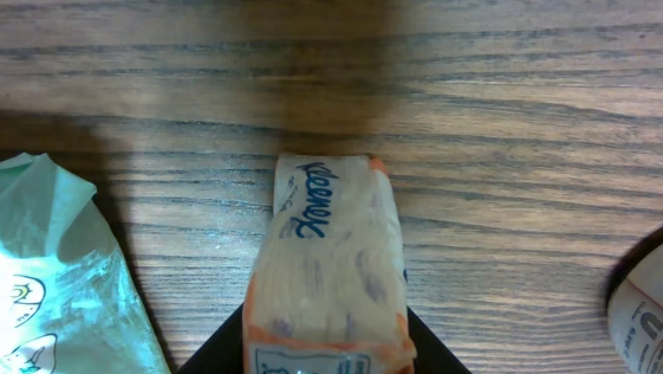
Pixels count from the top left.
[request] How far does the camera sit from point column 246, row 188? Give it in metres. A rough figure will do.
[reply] It's about 0.10 m away.
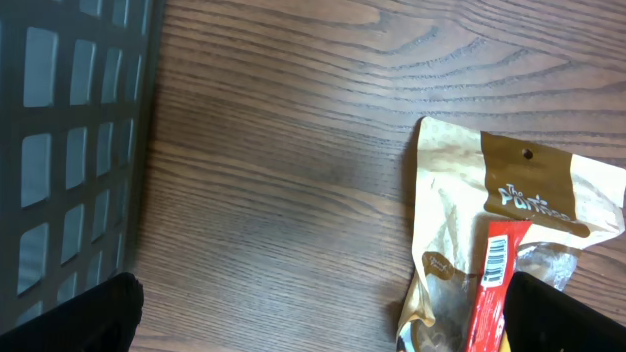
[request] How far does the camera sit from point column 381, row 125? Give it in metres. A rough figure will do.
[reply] It's about 0.23 m away.
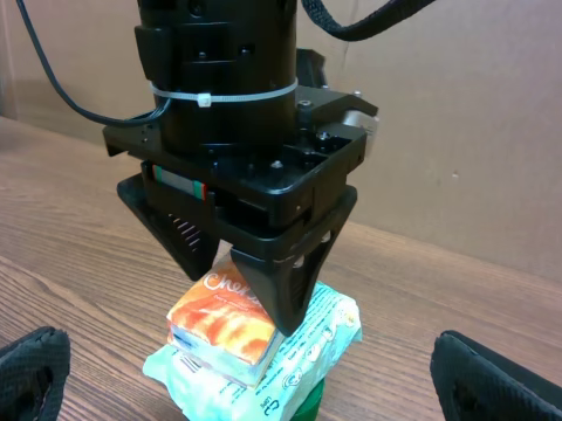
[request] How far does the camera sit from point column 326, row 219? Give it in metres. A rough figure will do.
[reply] It's about 0.16 m away.
